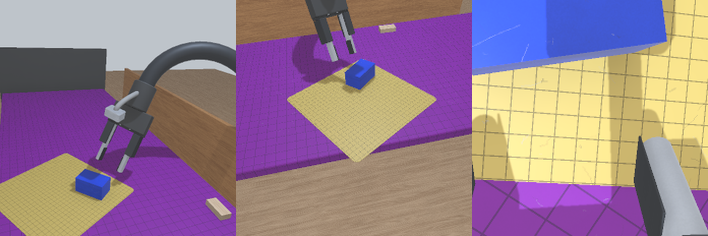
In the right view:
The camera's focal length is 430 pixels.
How far back from the lens is the spot at [513, 175] in cm? A rough figure will do.
approx. 22cm

What distance is the spot at [666, 18] from the camera at in cm? A rough figure will do.
approx. 23cm

How far does the camera sit from the spot at [478, 47] in cm? A rough figure will do.
approx. 17cm

